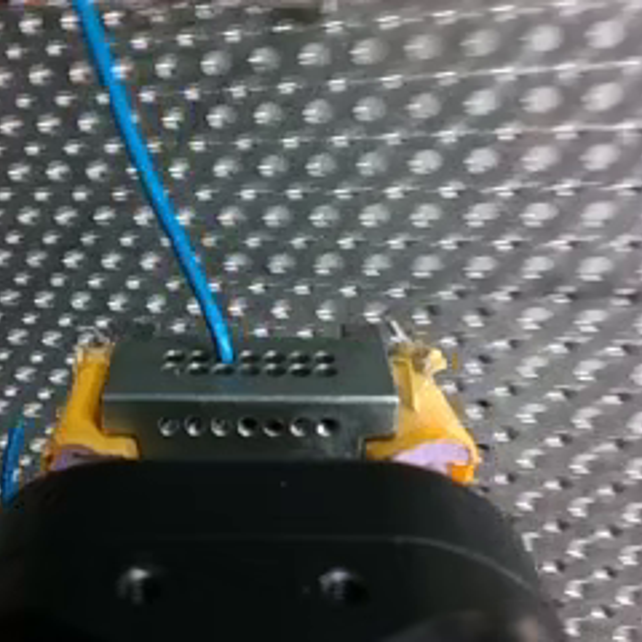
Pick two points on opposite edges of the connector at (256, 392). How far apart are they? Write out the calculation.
Actual size ≈ 4.4 cm
Edge pixels: (97, 395), (396, 391)
Apparent size = √((396 − 97)² + (395 − 391)²) = 299 px
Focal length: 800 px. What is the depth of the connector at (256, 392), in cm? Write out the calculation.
Depth = focal length × actual size / apparent size = 800 × 4.4 / 299 = 11.8 cm
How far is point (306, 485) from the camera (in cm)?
8.4
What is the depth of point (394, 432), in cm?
11.7
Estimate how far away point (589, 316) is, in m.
0.301
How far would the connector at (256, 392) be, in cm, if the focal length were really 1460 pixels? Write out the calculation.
Depth = focal length × actual size / apparent size = 1460 × 4.4 / 299 = 21.5 cm
